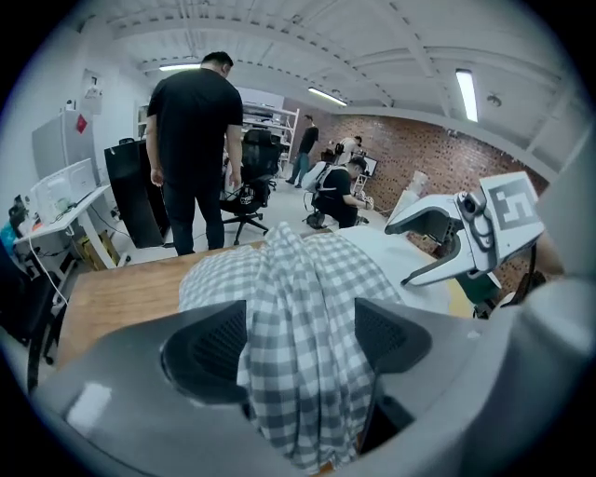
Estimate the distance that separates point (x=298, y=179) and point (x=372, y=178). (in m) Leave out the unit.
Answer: 1.82
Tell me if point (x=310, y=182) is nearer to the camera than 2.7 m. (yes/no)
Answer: yes
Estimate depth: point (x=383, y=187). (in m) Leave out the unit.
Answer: 2.88
